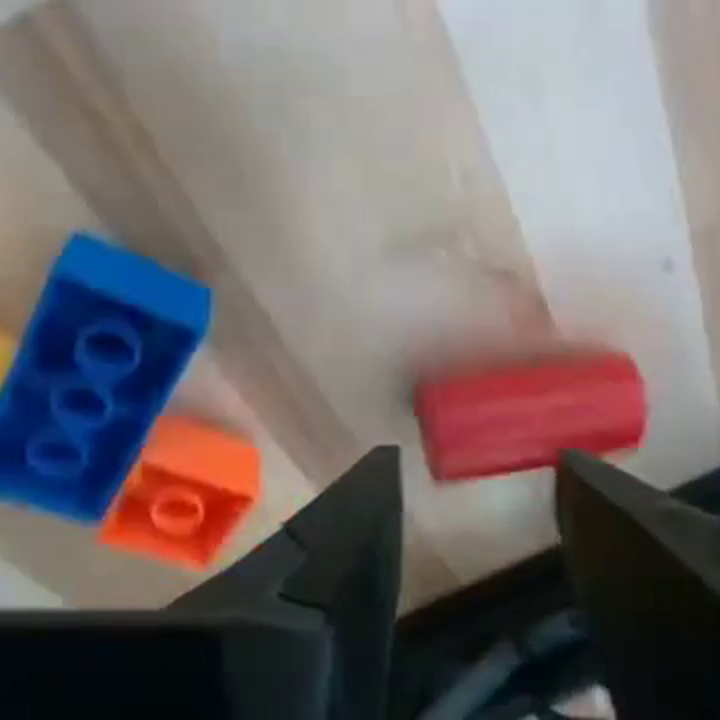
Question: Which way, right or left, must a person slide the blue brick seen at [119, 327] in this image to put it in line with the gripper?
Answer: Right.

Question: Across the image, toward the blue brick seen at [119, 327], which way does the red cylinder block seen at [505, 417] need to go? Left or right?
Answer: Left.

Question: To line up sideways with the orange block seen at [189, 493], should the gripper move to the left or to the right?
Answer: Left.

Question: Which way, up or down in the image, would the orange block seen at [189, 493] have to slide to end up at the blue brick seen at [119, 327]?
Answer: Up.

